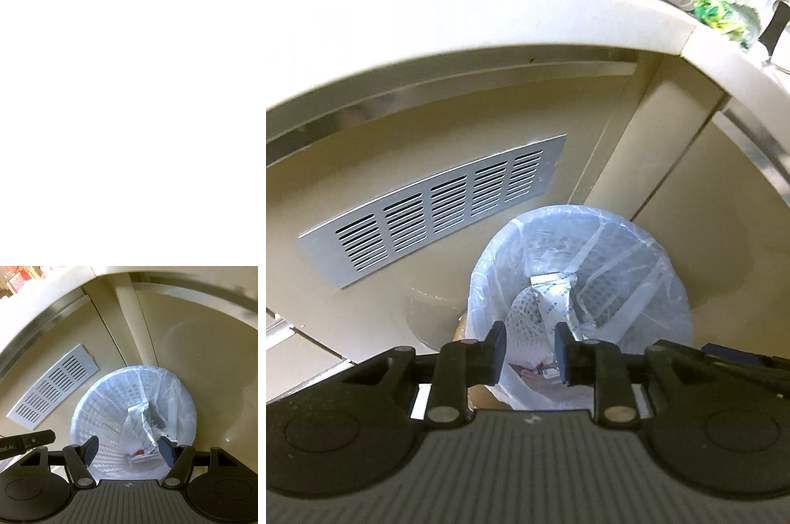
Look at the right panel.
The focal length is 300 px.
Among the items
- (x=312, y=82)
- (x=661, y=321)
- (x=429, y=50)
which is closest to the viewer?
(x=312, y=82)

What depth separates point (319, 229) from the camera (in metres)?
0.16

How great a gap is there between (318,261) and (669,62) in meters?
0.35

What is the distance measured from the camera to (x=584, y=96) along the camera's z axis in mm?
215

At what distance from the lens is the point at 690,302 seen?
33.6 centimetres

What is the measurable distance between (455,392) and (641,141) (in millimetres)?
319

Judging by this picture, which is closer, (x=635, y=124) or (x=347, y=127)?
(x=347, y=127)

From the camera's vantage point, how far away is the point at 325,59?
68mm

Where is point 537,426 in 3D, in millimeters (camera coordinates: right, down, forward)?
(2, 35, 57)

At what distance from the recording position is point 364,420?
54mm

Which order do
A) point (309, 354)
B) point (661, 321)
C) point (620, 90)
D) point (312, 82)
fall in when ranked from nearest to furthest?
point (312, 82)
point (620, 90)
point (309, 354)
point (661, 321)

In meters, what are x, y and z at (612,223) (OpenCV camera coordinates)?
(0.100, -0.047, 0.347)

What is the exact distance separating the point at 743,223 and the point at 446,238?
289 mm

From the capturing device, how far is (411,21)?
0.255ft

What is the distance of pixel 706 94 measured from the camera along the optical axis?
0.688 ft

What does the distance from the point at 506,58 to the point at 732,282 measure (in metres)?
0.30

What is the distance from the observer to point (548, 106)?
0.665ft

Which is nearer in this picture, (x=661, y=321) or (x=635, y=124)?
(x=635, y=124)

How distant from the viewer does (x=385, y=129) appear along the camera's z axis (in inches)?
5.36

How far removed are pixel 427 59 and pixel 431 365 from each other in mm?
128

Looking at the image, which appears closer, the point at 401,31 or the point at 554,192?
the point at 401,31

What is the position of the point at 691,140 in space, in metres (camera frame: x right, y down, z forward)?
(0.163, -0.120, 0.249)

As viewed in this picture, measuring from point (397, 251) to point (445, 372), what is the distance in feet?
0.59
